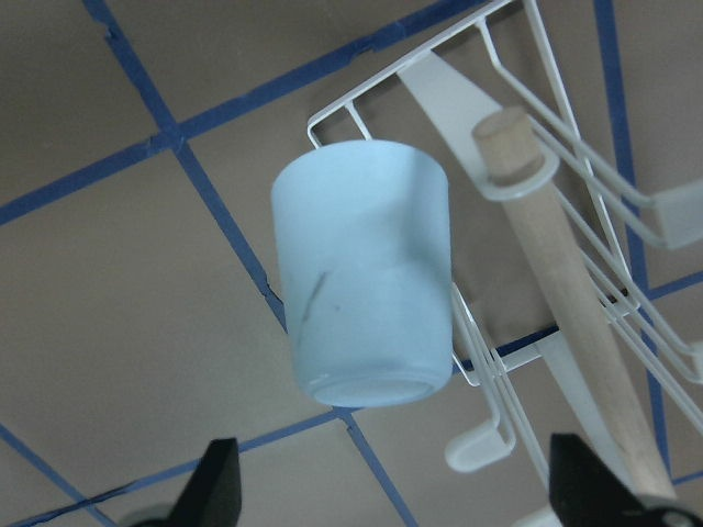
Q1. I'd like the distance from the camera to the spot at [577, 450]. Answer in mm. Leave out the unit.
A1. 132

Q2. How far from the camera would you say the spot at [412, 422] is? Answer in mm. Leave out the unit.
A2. 416

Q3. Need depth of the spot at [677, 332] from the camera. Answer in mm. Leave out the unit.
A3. 387

